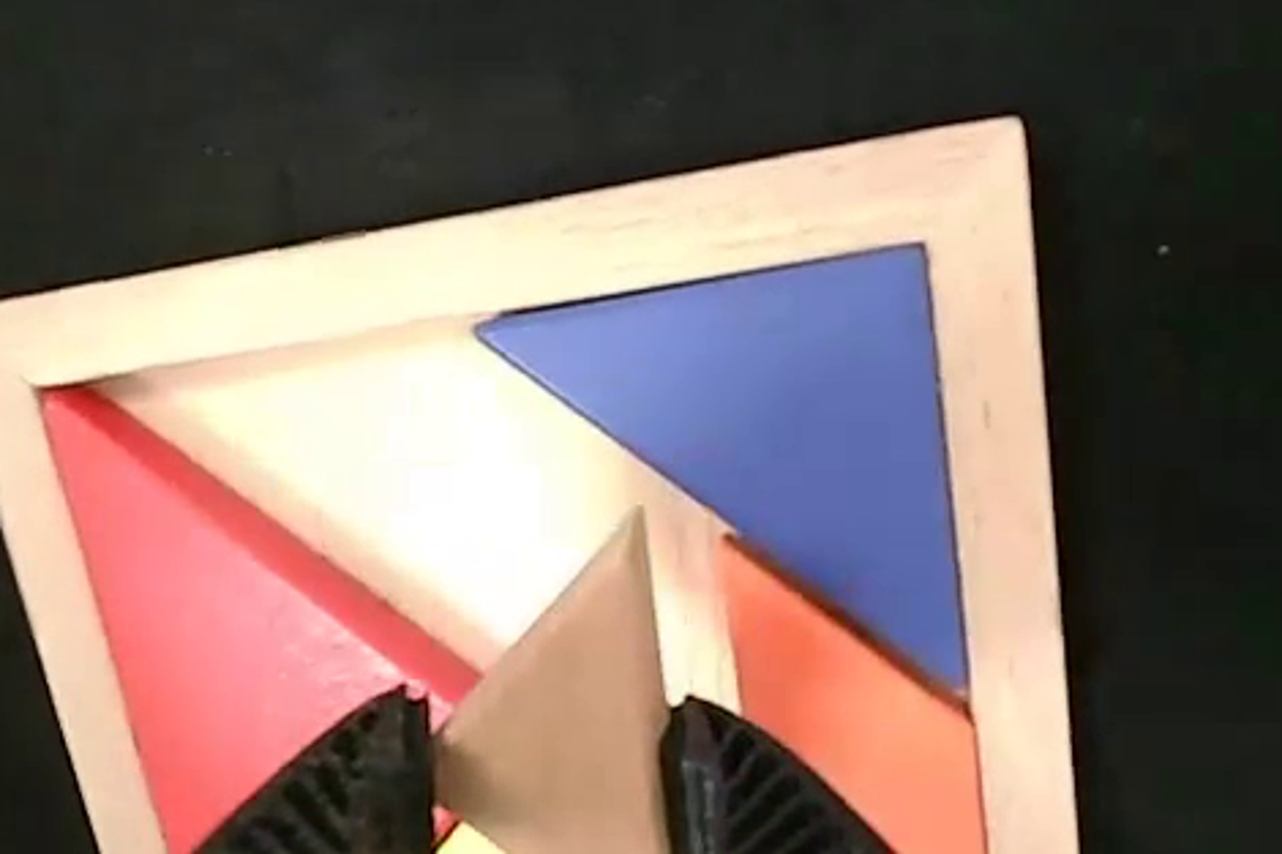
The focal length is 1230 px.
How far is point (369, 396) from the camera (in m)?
0.146
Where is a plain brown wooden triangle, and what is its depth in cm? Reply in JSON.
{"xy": [574, 740], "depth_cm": 12.1}
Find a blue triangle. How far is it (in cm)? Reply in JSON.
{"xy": [795, 388], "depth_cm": 13.6}
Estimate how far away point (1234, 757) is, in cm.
14.1
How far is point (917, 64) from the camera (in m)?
0.127
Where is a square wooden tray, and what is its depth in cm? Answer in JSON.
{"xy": [996, 481], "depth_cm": 13.6}
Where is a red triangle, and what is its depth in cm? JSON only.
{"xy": [219, 593], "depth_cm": 15.5}
